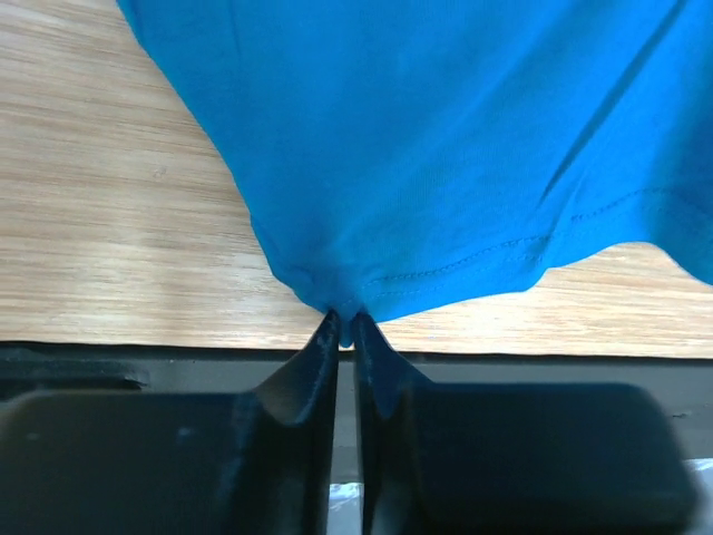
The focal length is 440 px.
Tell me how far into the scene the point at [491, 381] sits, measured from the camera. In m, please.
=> about 0.202 m
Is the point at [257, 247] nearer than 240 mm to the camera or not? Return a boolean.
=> true
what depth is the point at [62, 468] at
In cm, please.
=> about 3.0 cm
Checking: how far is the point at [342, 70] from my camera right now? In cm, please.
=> about 9.4 cm
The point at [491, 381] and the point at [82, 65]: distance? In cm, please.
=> about 18.9 cm
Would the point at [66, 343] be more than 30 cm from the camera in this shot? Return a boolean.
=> false
